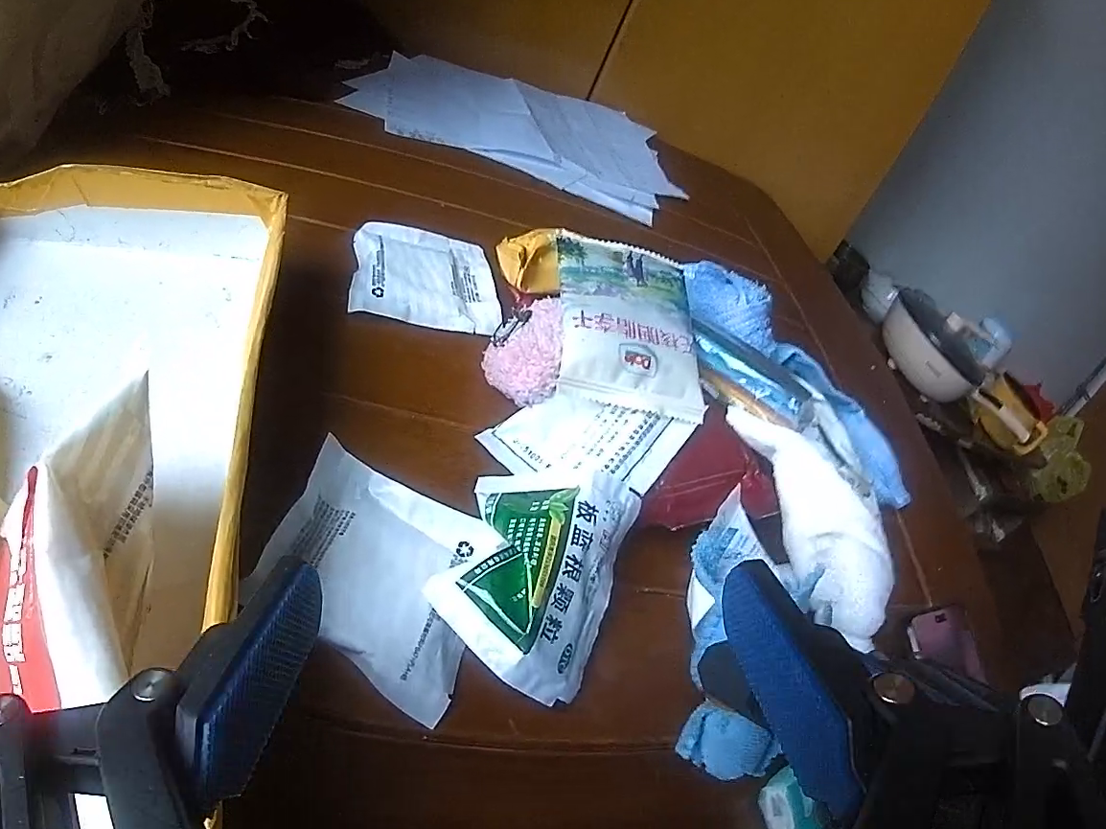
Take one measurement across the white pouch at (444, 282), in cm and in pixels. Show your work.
Physical size: about 7.5 cm
Edges: (357, 264), (496, 293)
Apparent size = sqrt((496 - 357)^2 + (293 - 264)^2) = 142 px
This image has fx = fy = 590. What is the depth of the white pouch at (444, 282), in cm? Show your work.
Depth = focal length * physical size / apparent size = 590 * 7.5 / 142 = 31.2 cm
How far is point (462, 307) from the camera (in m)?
0.295
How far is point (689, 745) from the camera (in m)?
0.174
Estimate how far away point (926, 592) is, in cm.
28.9
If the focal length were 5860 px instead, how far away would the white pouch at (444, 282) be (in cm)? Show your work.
Depth = focal length * physical size / apparent size = 5860 * 7.5 / 142 = 309.5 cm
